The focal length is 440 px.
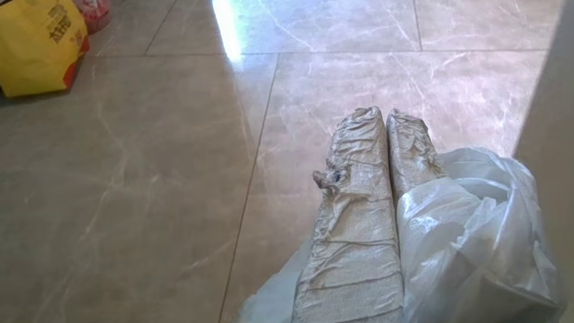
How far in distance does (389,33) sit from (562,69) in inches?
44.29

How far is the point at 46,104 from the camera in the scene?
50.19 inches

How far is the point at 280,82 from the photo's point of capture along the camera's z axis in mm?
1219

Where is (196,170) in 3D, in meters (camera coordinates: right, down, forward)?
(-0.204, 0.020, 1.039)

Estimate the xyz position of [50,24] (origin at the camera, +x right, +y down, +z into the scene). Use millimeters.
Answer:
(-624, -365, 1241)

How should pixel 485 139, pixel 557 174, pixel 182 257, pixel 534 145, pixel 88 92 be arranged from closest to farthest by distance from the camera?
pixel 557 174, pixel 534 145, pixel 182 257, pixel 485 139, pixel 88 92

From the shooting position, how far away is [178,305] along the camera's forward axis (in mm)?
824

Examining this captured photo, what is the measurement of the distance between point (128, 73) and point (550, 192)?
1260mm

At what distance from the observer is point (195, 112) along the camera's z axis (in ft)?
3.872

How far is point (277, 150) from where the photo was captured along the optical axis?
1050 millimetres

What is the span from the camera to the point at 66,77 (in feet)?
4.207

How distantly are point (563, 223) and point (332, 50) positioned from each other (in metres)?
1.100

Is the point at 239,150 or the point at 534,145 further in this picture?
the point at 239,150

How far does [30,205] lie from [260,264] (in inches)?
21.40

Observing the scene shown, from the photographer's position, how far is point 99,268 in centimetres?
90.0

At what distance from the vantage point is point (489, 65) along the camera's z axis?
1161 millimetres

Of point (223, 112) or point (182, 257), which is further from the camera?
point (223, 112)

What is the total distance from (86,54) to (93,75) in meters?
0.131

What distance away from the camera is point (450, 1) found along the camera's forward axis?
1404 millimetres

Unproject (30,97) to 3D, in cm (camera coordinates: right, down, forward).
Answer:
(-70.5, -18.0, 130.9)

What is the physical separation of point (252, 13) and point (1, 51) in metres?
0.698

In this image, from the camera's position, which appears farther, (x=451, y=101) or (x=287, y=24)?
(x=287, y=24)

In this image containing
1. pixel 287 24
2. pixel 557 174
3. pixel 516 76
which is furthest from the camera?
pixel 287 24
